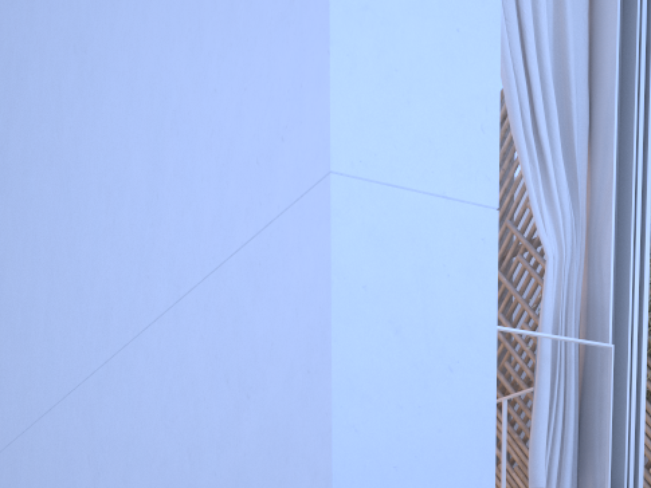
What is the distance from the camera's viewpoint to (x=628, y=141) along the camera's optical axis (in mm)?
4017

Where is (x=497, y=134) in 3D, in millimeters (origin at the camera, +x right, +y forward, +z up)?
(174, 1287, 100)

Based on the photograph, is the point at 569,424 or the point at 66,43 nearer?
the point at 66,43

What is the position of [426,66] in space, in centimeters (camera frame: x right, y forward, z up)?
(10, 127, 16)

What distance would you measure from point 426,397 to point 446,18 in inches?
14.1

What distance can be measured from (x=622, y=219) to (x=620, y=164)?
0.56 feet

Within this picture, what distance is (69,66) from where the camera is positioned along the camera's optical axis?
216 cm

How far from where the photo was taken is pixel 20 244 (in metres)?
2.47

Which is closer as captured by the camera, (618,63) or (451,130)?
(451,130)

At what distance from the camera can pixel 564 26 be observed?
4.11m

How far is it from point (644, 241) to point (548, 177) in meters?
0.37

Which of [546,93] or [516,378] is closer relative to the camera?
[546,93]

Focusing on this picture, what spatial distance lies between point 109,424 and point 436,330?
790 mm

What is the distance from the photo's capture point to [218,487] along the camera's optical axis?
137 cm

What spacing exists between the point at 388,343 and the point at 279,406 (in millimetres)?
145

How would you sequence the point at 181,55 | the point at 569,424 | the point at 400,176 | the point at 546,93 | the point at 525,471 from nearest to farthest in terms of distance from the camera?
1. the point at 400,176
2. the point at 181,55
3. the point at 569,424
4. the point at 546,93
5. the point at 525,471

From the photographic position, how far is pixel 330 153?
3.91 feet

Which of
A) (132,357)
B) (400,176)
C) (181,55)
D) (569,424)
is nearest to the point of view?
(400,176)

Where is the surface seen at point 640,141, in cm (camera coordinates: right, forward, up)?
(100, 401, 30)

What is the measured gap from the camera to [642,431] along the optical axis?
3.74 meters

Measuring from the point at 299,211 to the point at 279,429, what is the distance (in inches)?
8.2

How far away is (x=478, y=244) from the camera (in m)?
1.24

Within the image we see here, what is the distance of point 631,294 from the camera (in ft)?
12.6
